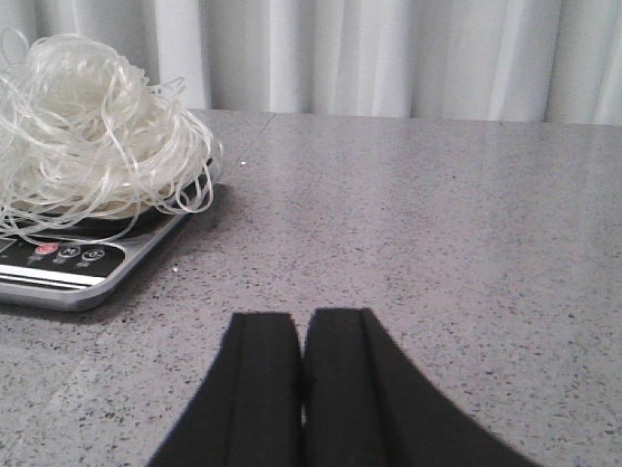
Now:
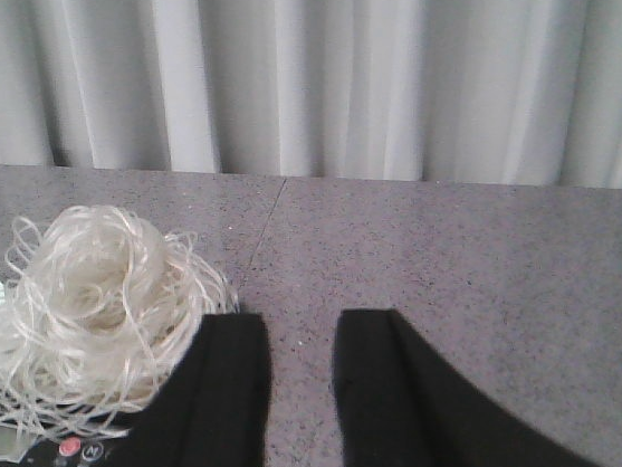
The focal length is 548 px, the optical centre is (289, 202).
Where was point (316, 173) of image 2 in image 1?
[306, 110]
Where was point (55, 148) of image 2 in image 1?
hidden
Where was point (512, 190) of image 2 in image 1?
[496, 125]
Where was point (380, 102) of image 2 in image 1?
[369, 37]
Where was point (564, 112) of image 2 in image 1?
[548, 47]
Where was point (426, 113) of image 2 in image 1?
[414, 48]
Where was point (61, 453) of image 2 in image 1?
[38, 252]
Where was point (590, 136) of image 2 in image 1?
[573, 74]
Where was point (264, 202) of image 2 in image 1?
[252, 127]
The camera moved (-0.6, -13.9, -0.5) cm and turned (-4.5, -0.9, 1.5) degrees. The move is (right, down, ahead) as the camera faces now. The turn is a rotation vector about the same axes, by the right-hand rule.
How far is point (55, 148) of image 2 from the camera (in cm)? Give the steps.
Match in image 1: hidden, so can't triangulate
Depth ≈ 78.5 cm
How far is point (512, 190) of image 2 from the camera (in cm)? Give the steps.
Match in image 1: (496, 125)
Lens distortion: small
With the camera's turn undone = (496, 125) rotated by (4.5, 0.9, -1.5) degrees = (506, 74)
Shift in y = 74 - 190 = -116 px
Pixels from centre = 74 - 202 = -128 px
Depth = (focal length · move down - pixels from centre · move ahead) / shift = (548 · (-13.9) - (-128) · (-0.5)) / (-116) = (-7617.2 - 64) / (-116) = -7681.2 / (-116) = 66.2 cm
